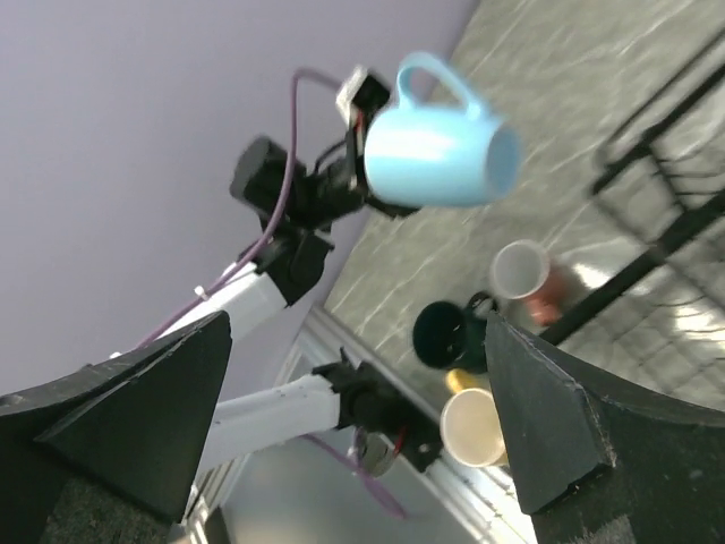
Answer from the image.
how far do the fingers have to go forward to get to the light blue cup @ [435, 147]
0.19 meters
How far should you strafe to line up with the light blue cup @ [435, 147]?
0.05 meters to the right
